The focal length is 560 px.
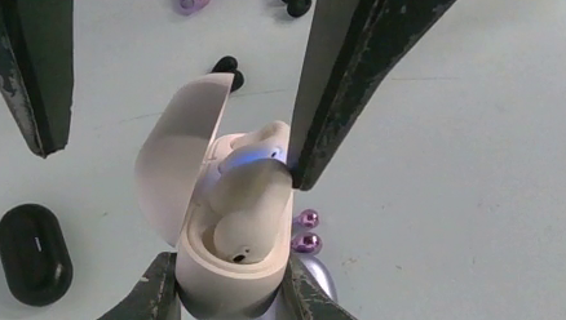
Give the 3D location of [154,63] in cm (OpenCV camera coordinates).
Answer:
(-9.5, -7.0, 40.8)

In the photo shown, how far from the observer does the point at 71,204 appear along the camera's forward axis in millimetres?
360

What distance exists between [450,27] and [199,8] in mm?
187

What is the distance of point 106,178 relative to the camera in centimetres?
36.8

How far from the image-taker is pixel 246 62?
0.409 metres

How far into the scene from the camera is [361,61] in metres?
0.094

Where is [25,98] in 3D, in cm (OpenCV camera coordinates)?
(-4.8, -1.2, 10.1)

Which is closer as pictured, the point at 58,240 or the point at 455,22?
the point at 58,240

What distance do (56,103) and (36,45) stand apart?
1.7 centimetres

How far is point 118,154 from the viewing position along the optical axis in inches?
14.82

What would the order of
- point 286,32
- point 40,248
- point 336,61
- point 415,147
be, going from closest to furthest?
1. point 336,61
2. point 40,248
3. point 415,147
4. point 286,32

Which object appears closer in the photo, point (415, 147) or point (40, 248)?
point (40, 248)

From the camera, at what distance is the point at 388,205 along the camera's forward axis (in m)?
0.365

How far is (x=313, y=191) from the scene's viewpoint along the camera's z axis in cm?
36.8

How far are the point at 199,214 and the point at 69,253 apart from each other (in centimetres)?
25.2

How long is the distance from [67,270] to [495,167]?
0.927 feet

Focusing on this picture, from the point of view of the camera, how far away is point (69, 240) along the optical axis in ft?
1.146

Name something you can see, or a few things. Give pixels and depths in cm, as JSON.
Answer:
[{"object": "black case", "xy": [34, 256], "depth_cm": 32.2}]
